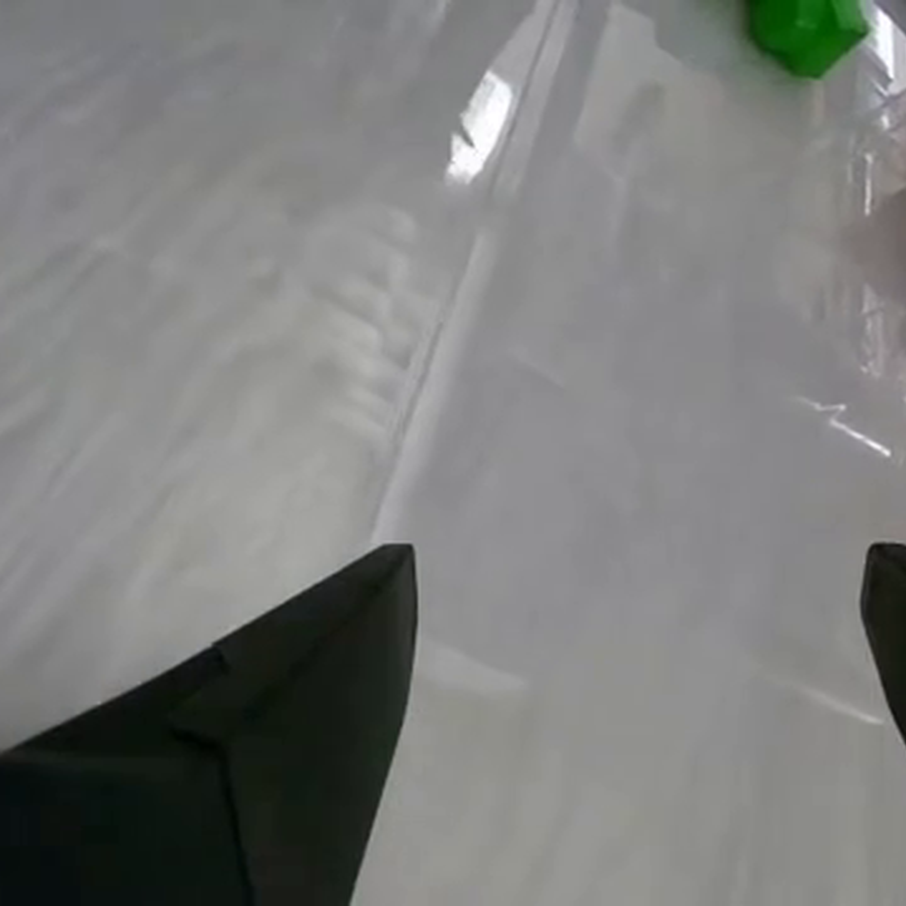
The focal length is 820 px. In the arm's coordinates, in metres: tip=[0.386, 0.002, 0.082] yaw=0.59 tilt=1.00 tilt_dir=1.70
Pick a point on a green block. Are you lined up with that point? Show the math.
Green block: at (806, 39)
Where the gripper would land if it went straight down: (383, 701)
Error right in the image ≈ 0.150 m
Error up in the image ≈ 0.293 m
Image right, in the arm's axes = (cos(yaw), sin(yaw)) = (cos(0.59), sin(0.59)) = (0.831, 0.556)
Image up, in the arm's axes = (-sin(yaw), cos(yaw)) = (-0.556, 0.831)
Move = error right × image right + error up × image up = 0.150 × (0.831, 0.556) + 0.293 × (-0.556, 0.831) = (-0.038, 0.327) m
Goal = tip + move = (0.386, 0.002) + (-0.038, 0.327) = (0.348, 0.329) m
Distance to move = √((-0.038)² + 0.327²) = 0.329 m
Lined up (within 0.02 m)? 0.329 ≥ 0.02, so no
